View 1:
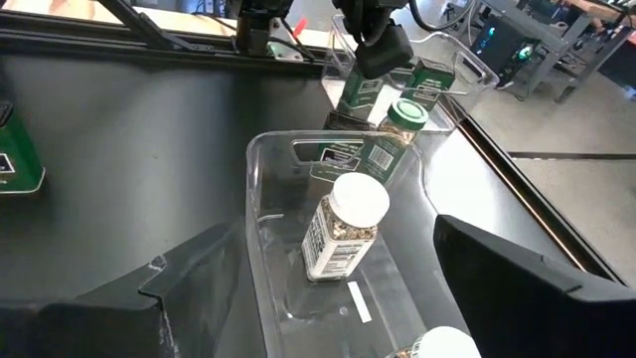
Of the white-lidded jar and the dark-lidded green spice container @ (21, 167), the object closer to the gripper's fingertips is the white-lidded jar.
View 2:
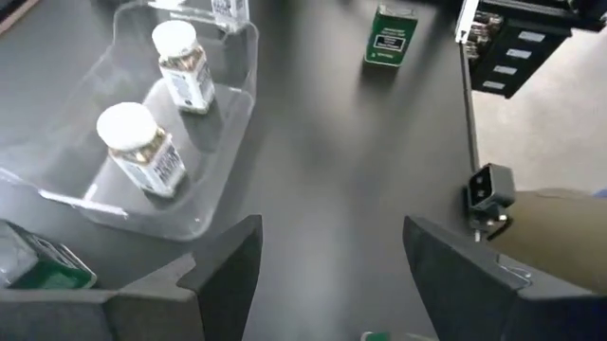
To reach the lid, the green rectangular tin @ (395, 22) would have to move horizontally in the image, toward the left.
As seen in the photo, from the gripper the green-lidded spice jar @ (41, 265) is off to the left.
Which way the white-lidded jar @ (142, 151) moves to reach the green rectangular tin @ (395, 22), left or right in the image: right.
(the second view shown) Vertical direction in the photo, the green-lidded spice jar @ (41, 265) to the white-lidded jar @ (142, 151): up.
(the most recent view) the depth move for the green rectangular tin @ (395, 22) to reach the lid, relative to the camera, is closer
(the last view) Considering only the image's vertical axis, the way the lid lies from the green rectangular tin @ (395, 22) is down.
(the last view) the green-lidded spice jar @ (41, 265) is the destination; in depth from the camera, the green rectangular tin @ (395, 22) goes closer
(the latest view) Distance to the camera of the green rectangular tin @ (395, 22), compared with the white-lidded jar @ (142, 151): farther.
